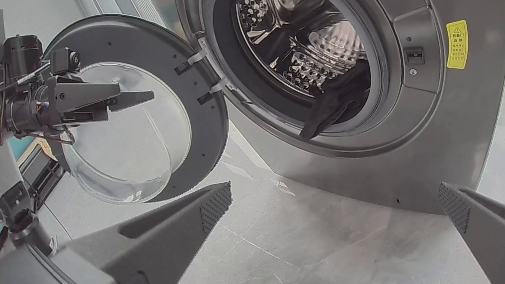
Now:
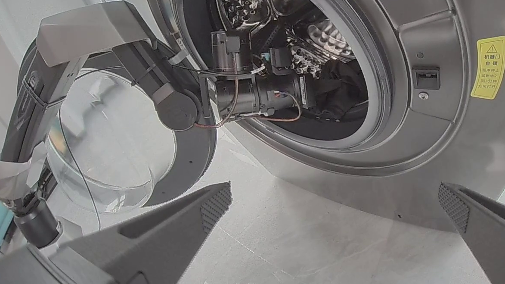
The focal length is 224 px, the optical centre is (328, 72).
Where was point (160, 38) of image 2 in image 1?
[183, 38]
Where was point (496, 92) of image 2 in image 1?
[465, 62]
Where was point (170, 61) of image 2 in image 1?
[191, 59]
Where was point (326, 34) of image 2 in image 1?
[325, 41]
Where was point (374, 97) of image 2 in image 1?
[376, 76]
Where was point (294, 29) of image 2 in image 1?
[297, 36]
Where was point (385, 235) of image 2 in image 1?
[385, 223]
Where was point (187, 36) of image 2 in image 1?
[211, 35]
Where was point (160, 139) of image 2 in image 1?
[178, 130]
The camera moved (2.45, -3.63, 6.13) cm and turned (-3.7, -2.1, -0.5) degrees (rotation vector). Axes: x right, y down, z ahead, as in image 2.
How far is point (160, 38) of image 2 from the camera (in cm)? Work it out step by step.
Match in image 1: (183, 38)
Lens distortion: too large to triangulate
Depth ≈ 34.9 cm
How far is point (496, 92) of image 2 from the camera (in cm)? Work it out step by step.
Match in image 1: (465, 62)
Lens distortion: too large to triangulate
Depth ≈ 14.1 cm
